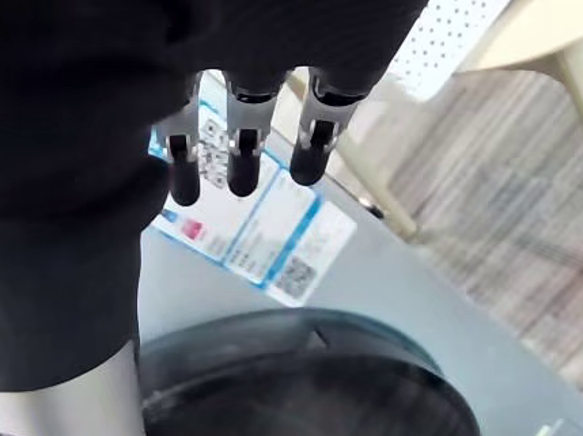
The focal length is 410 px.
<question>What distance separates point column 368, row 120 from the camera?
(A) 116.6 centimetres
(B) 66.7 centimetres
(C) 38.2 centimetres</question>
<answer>(A) 116.6 centimetres</answer>
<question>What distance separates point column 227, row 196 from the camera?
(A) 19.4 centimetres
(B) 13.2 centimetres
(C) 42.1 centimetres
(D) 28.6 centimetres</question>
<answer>(A) 19.4 centimetres</answer>
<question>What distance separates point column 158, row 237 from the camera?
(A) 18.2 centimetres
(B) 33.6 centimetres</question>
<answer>(A) 18.2 centimetres</answer>
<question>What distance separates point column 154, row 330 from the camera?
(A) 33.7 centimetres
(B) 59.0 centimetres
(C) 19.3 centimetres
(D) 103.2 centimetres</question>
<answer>(C) 19.3 centimetres</answer>
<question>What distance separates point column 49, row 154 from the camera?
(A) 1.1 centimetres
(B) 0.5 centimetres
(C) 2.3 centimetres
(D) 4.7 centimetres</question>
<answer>(D) 4.7 centimetres</answer>
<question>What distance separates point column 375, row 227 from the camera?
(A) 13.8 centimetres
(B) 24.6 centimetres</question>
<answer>(B) 24.6 centimetres</answer>
